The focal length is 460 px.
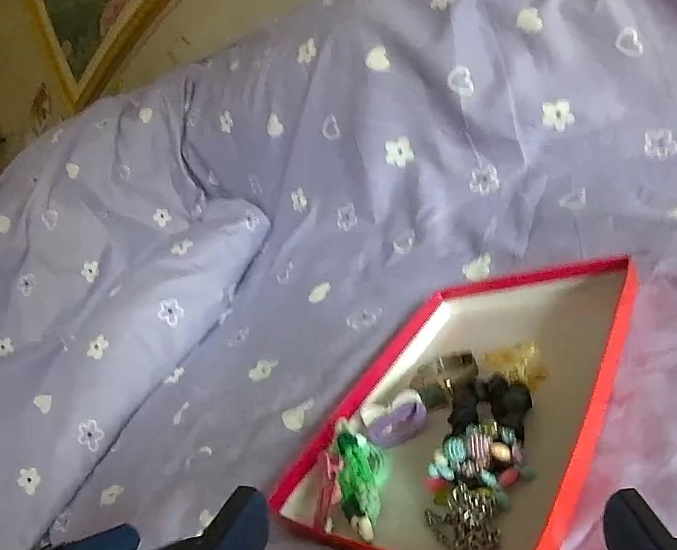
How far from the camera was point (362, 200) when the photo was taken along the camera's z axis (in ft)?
2.386

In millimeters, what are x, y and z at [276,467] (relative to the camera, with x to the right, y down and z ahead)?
(-59, 165, 374)

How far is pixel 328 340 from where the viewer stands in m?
0.541

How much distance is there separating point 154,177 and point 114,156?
116 millimetres

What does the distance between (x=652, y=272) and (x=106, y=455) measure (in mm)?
738

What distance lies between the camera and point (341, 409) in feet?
1.216

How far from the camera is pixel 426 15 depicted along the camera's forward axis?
23.79 inches

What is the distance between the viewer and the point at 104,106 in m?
1.008

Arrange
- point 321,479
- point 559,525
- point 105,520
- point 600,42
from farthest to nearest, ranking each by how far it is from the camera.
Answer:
point 600,42, point 105,520, point 321,479, point 559,525

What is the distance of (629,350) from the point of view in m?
0.268

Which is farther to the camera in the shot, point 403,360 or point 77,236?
point 77,236

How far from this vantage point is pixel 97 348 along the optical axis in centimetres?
67.9

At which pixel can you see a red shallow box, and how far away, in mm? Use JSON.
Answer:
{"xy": [602, 403], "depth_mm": 224}

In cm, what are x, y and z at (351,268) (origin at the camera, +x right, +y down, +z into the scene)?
(2.0, -0.9, 68.2)

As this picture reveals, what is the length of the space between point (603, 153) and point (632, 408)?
1.303ft

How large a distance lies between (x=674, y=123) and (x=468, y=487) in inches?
20.16

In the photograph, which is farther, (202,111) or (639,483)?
(202,111)

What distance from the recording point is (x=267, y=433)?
0.435 m

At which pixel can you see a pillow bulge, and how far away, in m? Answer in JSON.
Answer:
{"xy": [51, 316], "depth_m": 0.757}
